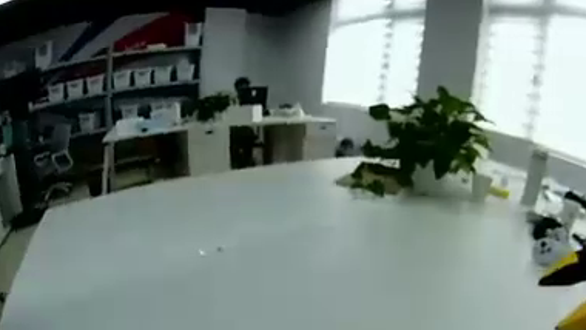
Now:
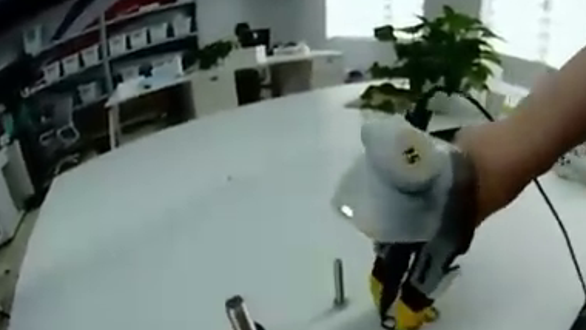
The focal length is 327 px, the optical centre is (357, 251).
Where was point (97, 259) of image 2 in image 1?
[86, 311]
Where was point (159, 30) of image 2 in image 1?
[163, 72]
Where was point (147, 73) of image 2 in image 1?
[146, 115]
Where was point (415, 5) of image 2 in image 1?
[410, 77]
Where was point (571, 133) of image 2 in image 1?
moved
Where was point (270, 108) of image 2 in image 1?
[263, 175]
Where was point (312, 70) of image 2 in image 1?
[305, 134]
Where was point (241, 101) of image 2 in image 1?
[234, 160]
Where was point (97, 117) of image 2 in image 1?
[93, 150]
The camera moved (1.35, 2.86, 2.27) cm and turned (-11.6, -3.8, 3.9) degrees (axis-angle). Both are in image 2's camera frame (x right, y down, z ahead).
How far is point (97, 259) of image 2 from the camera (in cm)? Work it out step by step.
Match in image 1: (86, 311)
Lens distortion: too large to triangulate
Depth ≈ 39.6 cm
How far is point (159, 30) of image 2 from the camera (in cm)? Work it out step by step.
Match in image 1: (163, 72)
Lens distortion: too large to triangulate
Depth ≈ 314.4 cm
